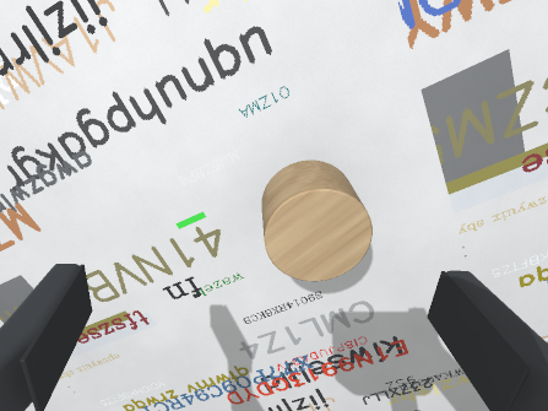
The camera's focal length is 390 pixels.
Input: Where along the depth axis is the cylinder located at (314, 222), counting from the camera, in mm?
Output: 163mm.
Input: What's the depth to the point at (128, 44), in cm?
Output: 16.1cm.
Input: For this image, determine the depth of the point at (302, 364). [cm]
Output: 24.7cm.
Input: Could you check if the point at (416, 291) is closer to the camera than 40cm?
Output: Yes.
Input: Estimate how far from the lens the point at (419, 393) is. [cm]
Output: 26.4cm.
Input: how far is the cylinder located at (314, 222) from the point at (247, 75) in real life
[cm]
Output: 6.8cm.
